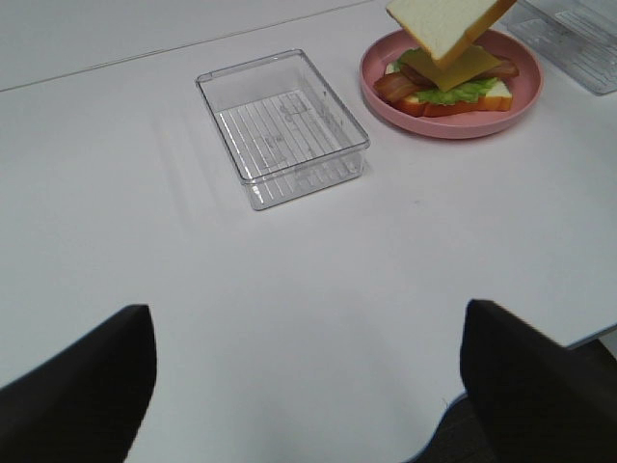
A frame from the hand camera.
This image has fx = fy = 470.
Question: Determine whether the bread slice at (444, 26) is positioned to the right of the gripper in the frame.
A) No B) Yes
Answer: B)

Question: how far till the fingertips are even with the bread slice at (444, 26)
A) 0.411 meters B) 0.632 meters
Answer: A)

